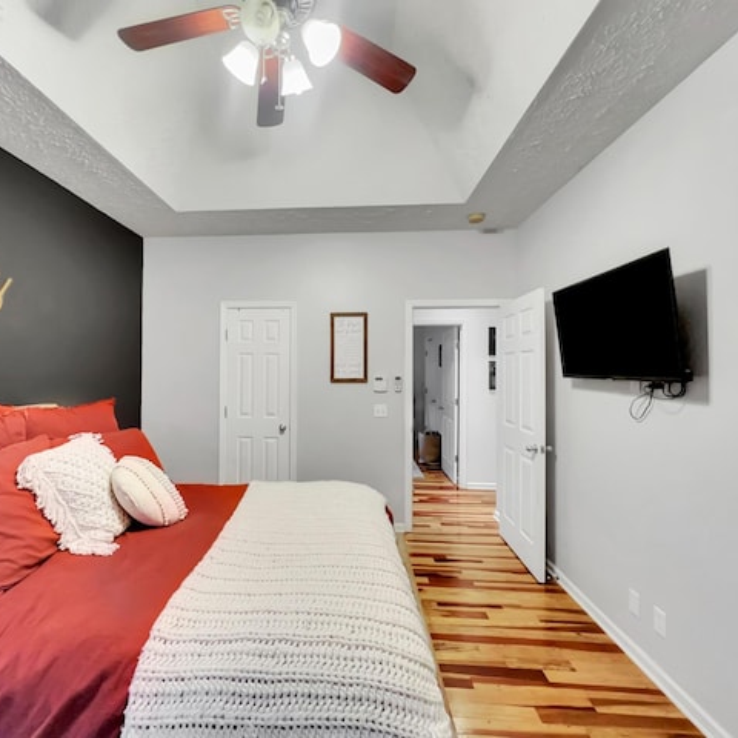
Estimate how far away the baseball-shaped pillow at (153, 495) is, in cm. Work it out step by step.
Opposite edges: (119, 459), (170, 525)
Physical size ≈ 34.7 cm
Size in pixels = sqrt((170 - 119)^2 + (525 - 459)^2) = 83 px
Focal length ≈ 410 px
Depth = focal length * physical size / size in pixels = 410 * 34.7 / 83 = 171.4 cm
